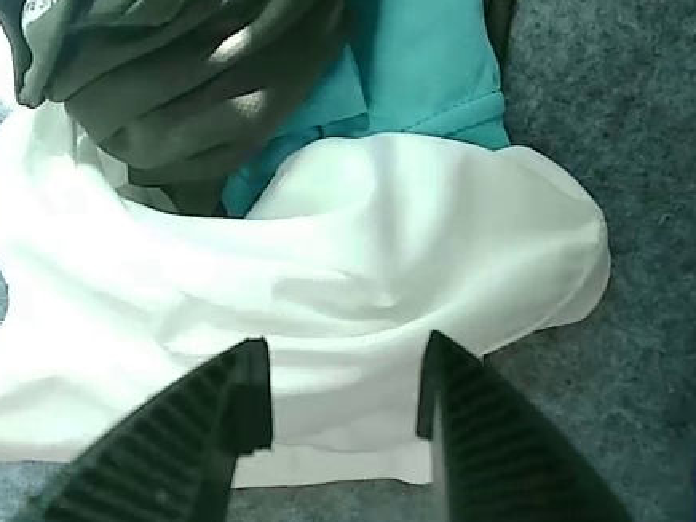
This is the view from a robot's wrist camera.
**Question:** does the camera sit more than 3.8 inches from the white shirt at pixel (281, 272)
**Answer:** Yes.

**Question:** The point at (227, 74) and the point at (449, 473): distance?
**Answer:** Estimated: 5.1 inches.

**Question:** How do the point at (3, 106) and the point at (449, 473) compare, which is closer to the camera?
**Answer:** The point at (449, 473) sits closer.

**Question:** Which one is closer up, the point at (632, 288) or the point at (170, 411)?
**Answer:** The point at (170, 411) is nearer the lens.

**Question:** The point at (227, 74) is how far from the camera?
**Answer:** 7.4 inches or so.

**Question:** Under 4 inches from the camera, the point at (155, 15)?
**Answer:** No.

